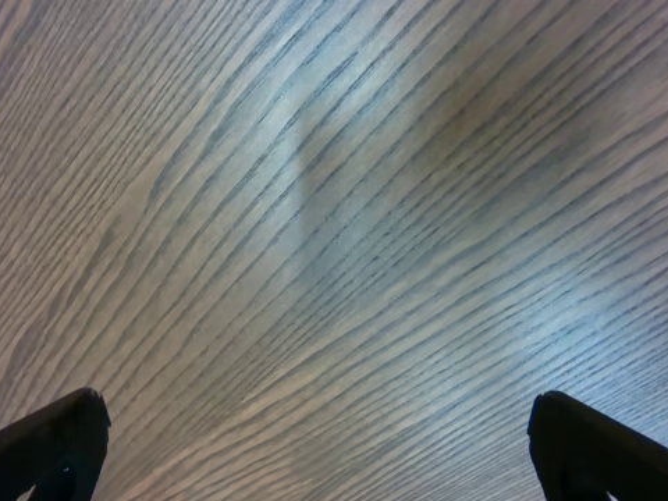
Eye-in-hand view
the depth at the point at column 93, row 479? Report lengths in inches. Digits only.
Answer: 3.5
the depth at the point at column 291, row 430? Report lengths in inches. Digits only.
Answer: 10.4
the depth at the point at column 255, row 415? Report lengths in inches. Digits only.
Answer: 10.4
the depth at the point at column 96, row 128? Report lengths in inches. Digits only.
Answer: 8.4
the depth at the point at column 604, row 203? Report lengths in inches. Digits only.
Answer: 7.6
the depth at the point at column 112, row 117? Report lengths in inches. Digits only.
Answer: 8.2
